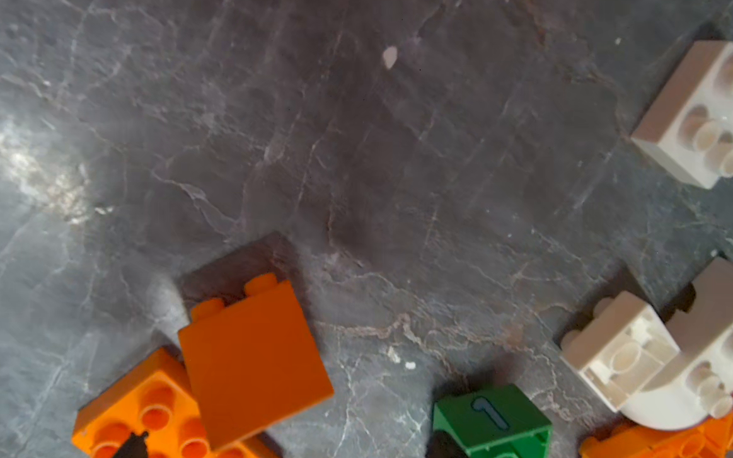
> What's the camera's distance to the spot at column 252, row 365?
About 10.5 cm from the camera.
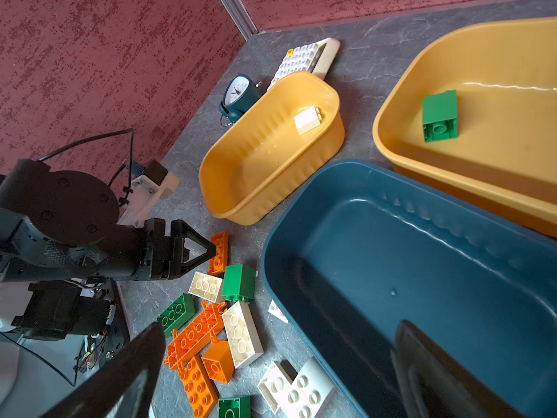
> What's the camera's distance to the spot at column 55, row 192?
About 17.3 cm from the camera.
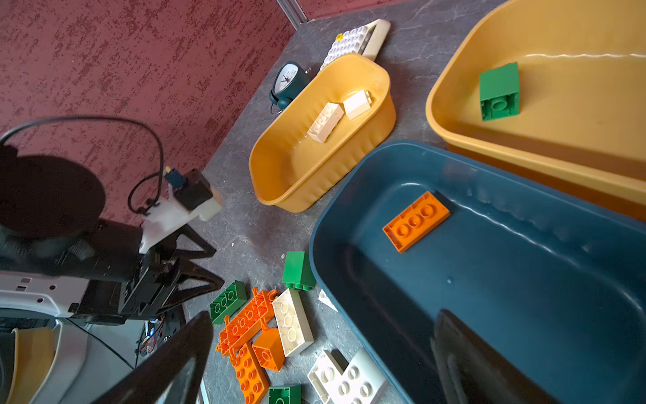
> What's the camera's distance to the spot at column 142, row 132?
About 60.2 cm from the camera.
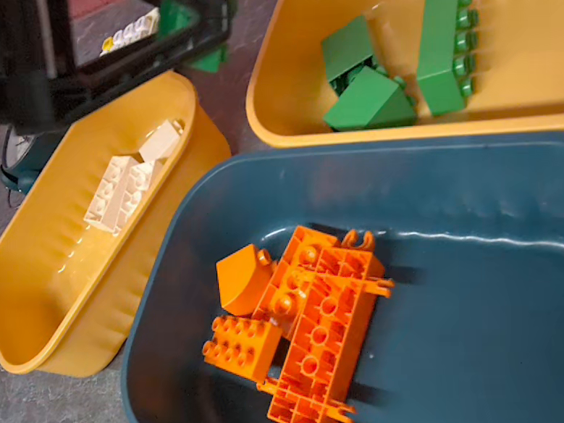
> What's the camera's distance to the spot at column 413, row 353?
About 25.2 cm from the camera.
